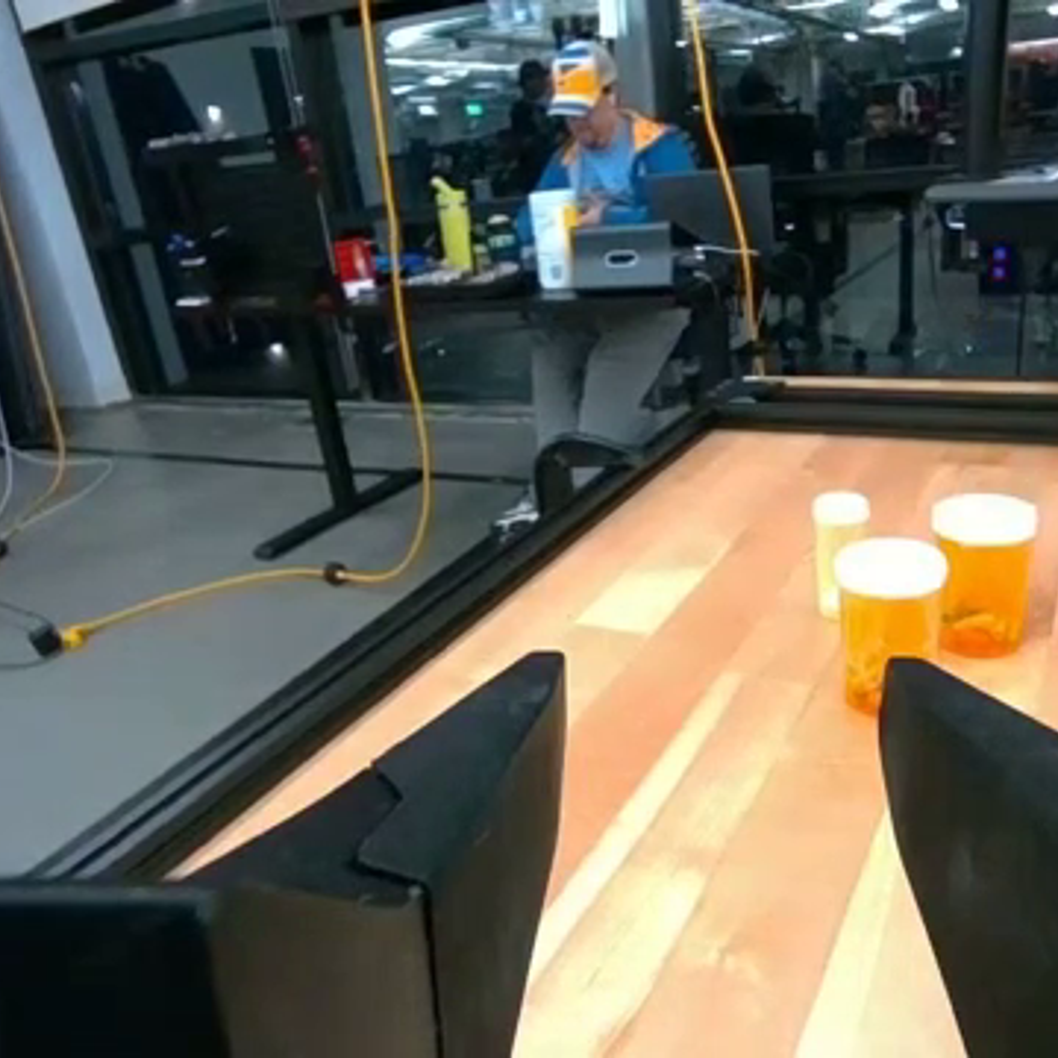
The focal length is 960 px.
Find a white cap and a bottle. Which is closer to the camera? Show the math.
White cap: pixel (983, 518), depth ≈ 42.8 cm
Bottle: pixel (454, 216), depth ≈ 238.9 cm
Comparison: 42.8 < 238.9
Answer: white cap
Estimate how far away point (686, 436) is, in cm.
77.7
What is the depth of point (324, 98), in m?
2.865
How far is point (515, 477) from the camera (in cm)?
336.7
